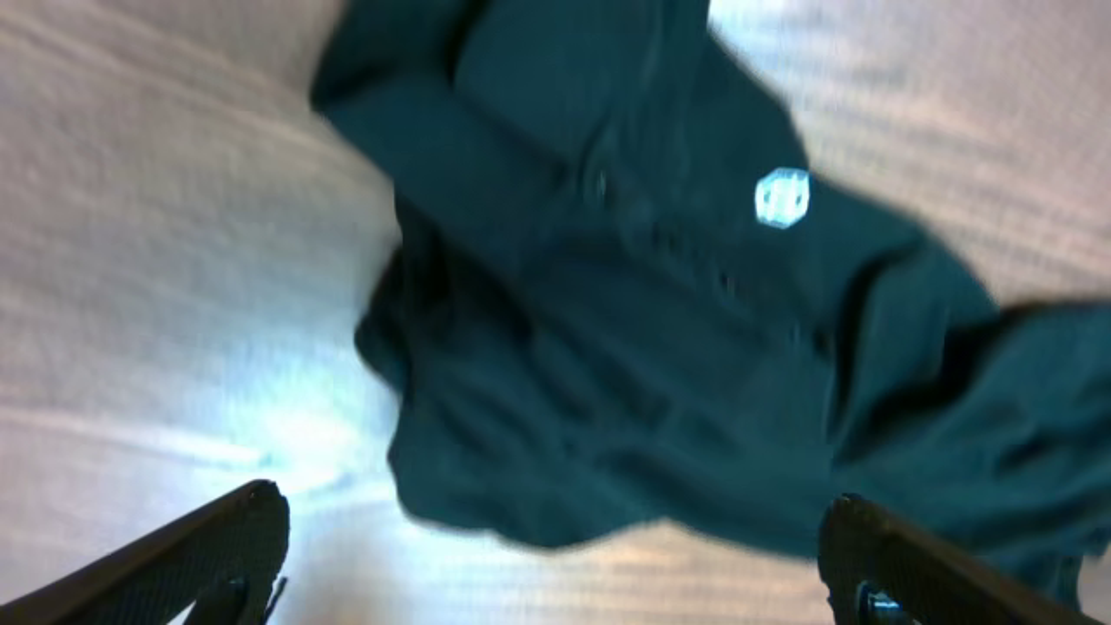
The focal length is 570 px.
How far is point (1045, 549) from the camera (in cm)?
37.3
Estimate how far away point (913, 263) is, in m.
0.291
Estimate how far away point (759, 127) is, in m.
0.246
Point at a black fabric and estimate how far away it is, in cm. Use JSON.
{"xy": [657, 358], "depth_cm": 25.3}
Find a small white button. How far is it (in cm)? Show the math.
Location: (785, 184)
Edges: (782, 169), (782, 228)
Size in the image = 228 - 169 = 59 px
True size ≈ 2.8 cm
Depth = focal length × true size / size in the image = 570 × 2.8 / 59 = 27.1 cm
